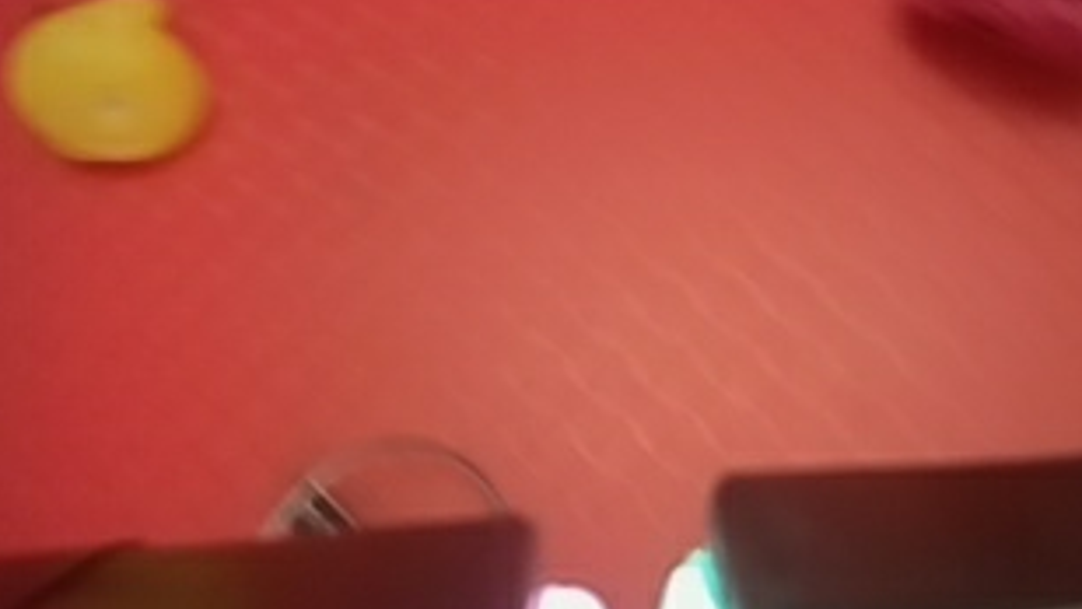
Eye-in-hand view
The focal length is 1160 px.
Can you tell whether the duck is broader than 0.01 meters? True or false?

true

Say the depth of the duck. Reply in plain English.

0.211 meters from the camera.

